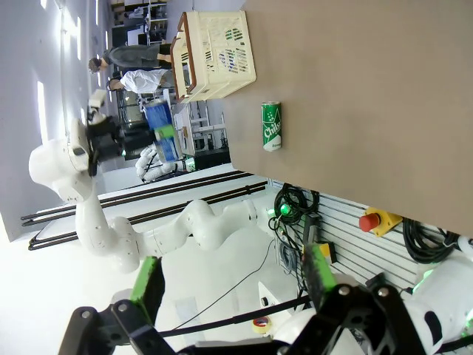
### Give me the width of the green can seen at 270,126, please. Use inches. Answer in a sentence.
The span of the green can seen at 270,126 from edge to edge is 2.1 inches.

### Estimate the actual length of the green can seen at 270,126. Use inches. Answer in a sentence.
Measured along its longest side, the green can seen at 270,126 is about 5.3 inches.

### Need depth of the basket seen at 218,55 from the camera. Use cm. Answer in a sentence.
In this image, the depth of the basket seen at 218,55 is roughly 74.7 centimeters.

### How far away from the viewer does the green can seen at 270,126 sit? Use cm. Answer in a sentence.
The green can seen at 270,126 is at a depth of 71.1 centimeters.

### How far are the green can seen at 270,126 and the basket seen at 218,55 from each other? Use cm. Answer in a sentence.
The 3D distance between the green can seen at 270,126 and the basket seen at 218,55 comes to 27.7 centimeters.

